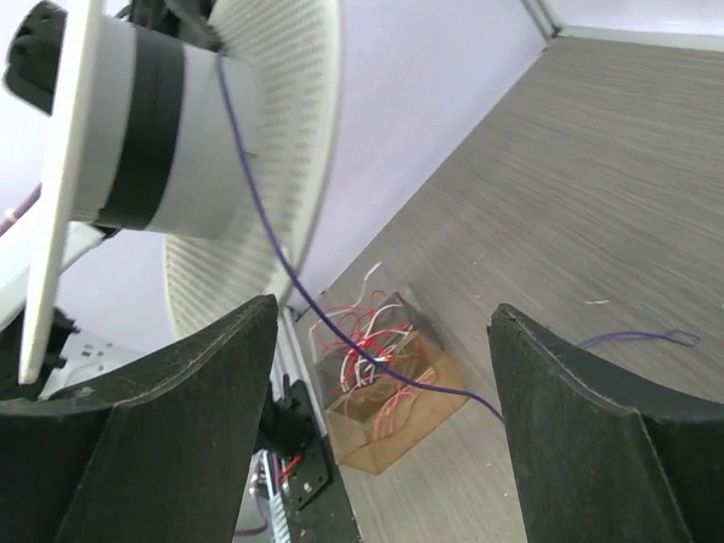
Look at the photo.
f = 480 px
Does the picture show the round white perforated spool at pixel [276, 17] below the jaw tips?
No
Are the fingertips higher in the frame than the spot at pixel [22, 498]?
Yes
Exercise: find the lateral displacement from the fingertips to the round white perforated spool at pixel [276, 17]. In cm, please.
Left: 4.3 cm
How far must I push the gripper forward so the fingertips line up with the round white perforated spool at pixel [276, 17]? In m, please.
About 0.110 m
